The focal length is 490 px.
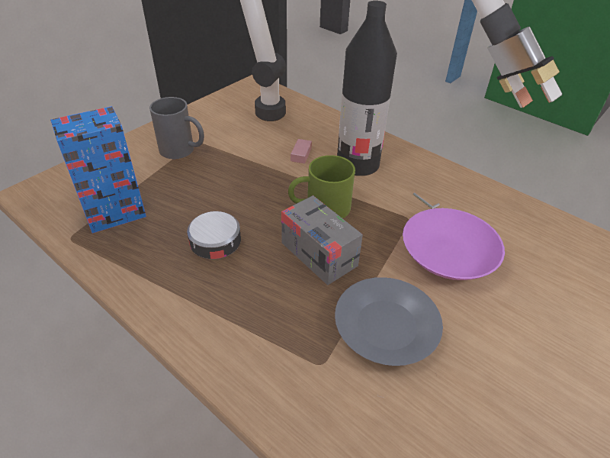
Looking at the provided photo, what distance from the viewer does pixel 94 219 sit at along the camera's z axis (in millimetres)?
811

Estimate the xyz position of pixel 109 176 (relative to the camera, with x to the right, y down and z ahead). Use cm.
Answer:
(-31.1, -8.3, 77.6)

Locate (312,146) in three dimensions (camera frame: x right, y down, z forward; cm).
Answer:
(1.5, -17.6, 103.5)

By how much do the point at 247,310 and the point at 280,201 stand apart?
0.253 meters

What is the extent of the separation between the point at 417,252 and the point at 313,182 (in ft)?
0.679

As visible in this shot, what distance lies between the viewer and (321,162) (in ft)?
2.836

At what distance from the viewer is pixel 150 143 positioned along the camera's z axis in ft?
3.368

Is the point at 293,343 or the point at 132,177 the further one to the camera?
the point at 132,177

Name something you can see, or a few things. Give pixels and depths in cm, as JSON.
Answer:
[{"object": "bottle", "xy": [367, 91], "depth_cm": 83.9}, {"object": "can", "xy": [214, 235], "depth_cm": 78.0}, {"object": "box", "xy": [100, 167], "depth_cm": 75.9}, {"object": "block", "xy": [301, 151], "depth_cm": 98.5}]

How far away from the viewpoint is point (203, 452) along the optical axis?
4.694 feet

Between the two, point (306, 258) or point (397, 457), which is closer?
point (397, 457)

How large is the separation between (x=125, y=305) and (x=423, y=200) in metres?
0.546

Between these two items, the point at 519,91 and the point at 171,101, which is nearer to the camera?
the point at 519,91

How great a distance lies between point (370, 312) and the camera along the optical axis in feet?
2.347

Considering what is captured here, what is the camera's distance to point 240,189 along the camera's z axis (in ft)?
3.025

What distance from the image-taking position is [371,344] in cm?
67.5

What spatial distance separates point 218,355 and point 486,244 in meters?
0.464

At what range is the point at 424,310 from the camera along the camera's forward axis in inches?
27.95
